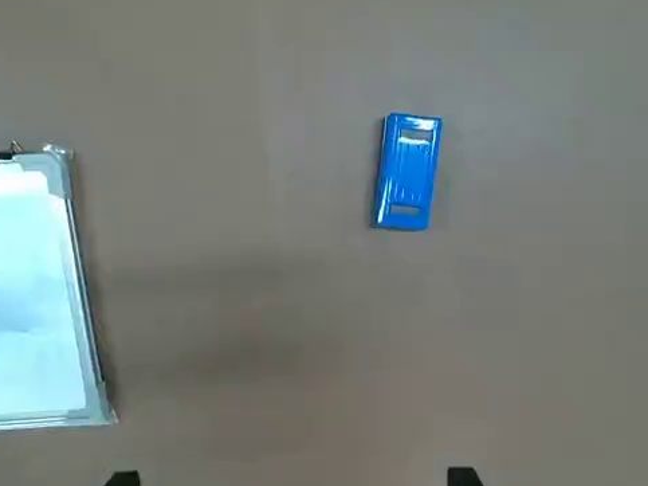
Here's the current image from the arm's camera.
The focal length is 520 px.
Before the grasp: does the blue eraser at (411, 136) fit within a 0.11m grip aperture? yes
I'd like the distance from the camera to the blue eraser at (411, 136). around 49.6cm
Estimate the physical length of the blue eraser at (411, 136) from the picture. around 10.7cm
